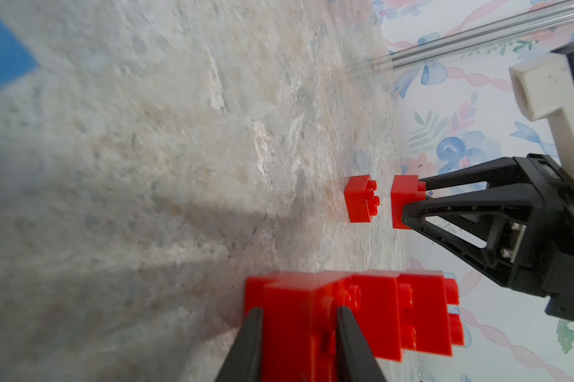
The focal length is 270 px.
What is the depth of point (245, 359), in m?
0.069
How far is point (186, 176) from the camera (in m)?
0.096
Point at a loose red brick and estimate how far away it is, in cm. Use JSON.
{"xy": [362, 199], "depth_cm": 24.3}
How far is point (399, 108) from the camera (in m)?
0.718
